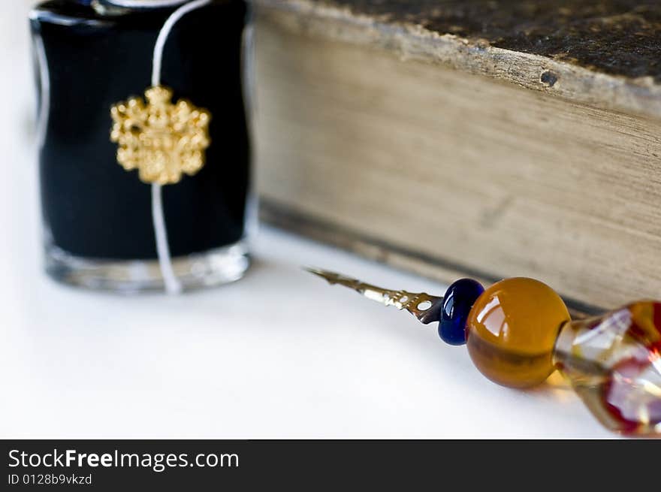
the camera and the blue glass bead @ x=457, y=309 more than 54 centimeters apart?
no

the camera and the gold crest emblem more than 20 centimeters apart?
yes

the camera and the metal pen nib more than 10 centimeters apart?
yes

the camera and the amber glass bead @ x=515, y=331 more than 30 centimeters apart?
no

the camera and pixel x=502, y=128 more than 10 centimeters apart?
yes

the camera and pixel x=146, y=104 more than 10 centimeters apart?
yes

